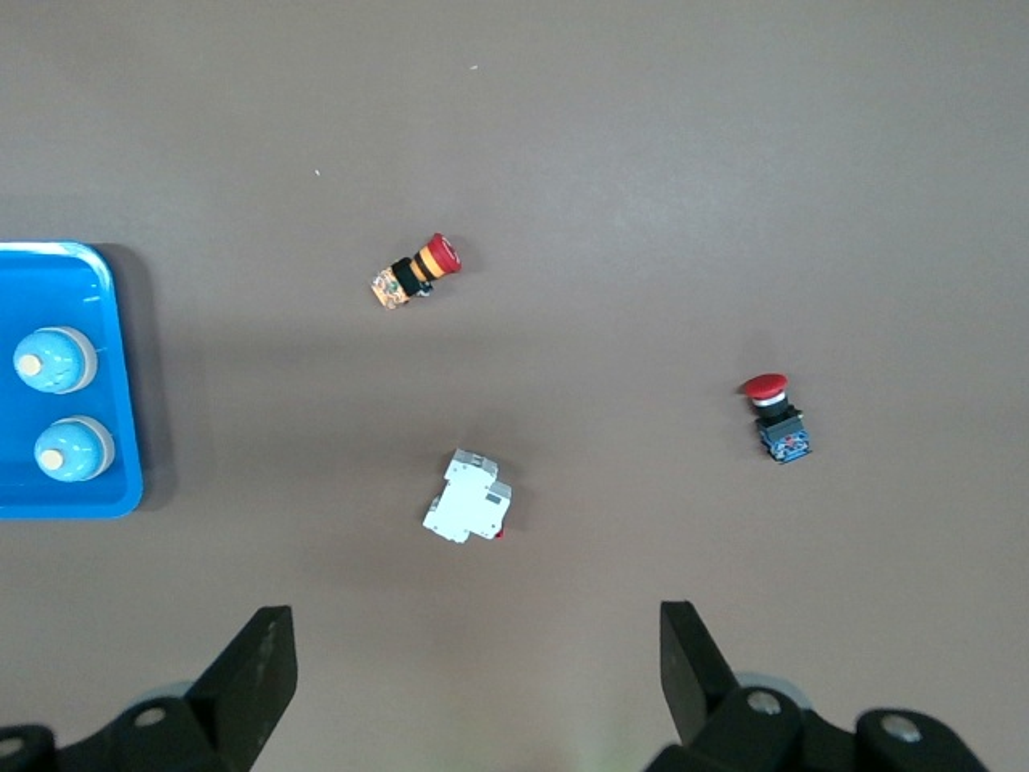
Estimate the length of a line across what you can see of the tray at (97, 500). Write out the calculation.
Actual size ≈ 26.6 cm
Edges: (72, 242), (72, 518)
Size in the image = 518 − 242 = 276 px
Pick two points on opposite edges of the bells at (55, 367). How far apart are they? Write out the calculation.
Actual size ≈ 6.2 cm
Edges: (55, 327), (55, 393)
Size in the image = 393 − 327 = 66 px
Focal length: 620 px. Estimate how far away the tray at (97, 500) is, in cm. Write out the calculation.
Depth = focal length × actual size ÷ size in the image = 620 × 26.6 ÷ 276 = 59.8 cm
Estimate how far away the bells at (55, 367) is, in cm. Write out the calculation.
Depth = focal length × actual size ÷ size in the image = 620 × 6.2 ÷ 66 = 58.2 cm
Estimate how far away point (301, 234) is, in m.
0.571
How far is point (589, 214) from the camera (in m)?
0.559
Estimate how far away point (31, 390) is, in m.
0.608
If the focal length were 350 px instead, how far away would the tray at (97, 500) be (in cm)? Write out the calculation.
Depth = focal length × actual size ÷ size in the image = 350 × 26.6 ÷ 276 = 33.7 cm
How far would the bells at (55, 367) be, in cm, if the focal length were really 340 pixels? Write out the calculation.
Depth = focal length × actual size ÷ size in the image = 340 × 6.2 ÷ 66 = 31.9 cm
